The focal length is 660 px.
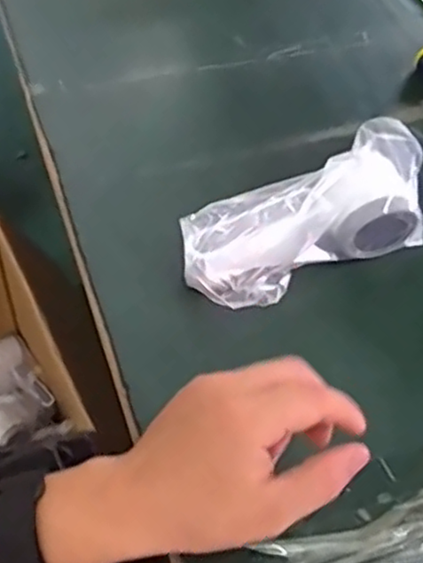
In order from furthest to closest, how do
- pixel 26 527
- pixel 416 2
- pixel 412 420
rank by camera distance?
1. pixel 416 2
2. pixel 412 420
3. pixel 26 527

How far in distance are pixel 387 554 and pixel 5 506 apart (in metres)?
0.21

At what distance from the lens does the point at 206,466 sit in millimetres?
310

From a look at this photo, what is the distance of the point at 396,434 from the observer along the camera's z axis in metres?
0.43

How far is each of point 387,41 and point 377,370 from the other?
1.113 feet

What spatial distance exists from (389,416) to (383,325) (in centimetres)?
6.8

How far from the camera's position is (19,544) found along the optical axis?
1.010 ft

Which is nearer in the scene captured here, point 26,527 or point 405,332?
point 26,527

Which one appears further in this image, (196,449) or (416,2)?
(416,2)

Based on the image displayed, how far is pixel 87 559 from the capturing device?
311 millimetres

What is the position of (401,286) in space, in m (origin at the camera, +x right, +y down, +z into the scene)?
(0.135, 0.004, 0.492)

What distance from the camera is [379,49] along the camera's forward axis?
0.63 meters

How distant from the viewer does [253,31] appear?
66.2cm

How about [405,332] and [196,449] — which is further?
[405,332]

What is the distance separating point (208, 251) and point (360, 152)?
11.9 cm

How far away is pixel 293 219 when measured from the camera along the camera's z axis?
0.44 m

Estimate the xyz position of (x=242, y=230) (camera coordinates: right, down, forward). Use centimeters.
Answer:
(1.9, -3.3, 43.5)

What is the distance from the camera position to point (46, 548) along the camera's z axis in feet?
1.01

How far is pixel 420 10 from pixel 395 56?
3.34 inches

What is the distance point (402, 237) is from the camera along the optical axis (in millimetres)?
481

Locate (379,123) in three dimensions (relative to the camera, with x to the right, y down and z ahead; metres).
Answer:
(0.109, -0.103, 0.447)

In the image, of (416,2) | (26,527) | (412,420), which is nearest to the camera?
(26,527)

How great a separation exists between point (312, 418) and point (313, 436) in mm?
39
